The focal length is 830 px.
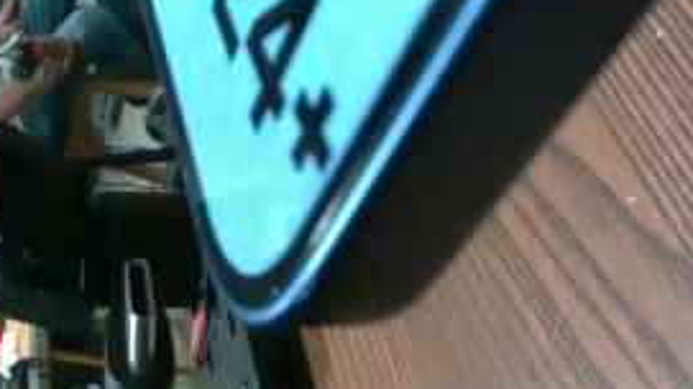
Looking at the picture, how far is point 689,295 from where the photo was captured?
215 millimetres

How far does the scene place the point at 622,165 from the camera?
0.762 feet

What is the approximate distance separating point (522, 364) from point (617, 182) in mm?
64

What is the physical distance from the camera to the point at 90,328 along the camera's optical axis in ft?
1.311

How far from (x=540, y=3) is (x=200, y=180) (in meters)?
0.026

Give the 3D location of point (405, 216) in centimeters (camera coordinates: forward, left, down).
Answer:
(3.6, -0.2, 0.1)

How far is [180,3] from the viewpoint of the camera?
0.181 ft

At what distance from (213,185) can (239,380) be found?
370mm

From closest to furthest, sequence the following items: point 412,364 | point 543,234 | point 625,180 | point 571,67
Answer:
point 571,67
point 625,180
point 543,234
point 412,364

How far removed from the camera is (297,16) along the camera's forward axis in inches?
1.59

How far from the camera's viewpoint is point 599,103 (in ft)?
0.787

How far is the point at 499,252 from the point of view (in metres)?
0.275

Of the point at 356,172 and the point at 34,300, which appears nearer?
the point at 356,172

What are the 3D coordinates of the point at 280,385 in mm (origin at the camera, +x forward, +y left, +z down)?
(384, 32, 86)

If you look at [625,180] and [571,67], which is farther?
[625,180]

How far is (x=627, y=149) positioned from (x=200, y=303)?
262 millimetres

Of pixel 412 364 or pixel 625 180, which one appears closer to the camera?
pixel 625 180

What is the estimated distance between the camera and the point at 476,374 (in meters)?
0.284

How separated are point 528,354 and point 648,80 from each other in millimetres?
87

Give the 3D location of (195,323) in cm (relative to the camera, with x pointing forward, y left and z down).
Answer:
(45.3, 8.3, 7.1)

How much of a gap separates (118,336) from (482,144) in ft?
0.208

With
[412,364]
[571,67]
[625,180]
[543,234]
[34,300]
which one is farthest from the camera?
[34,300]

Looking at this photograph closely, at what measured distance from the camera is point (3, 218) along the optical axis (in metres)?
0.349
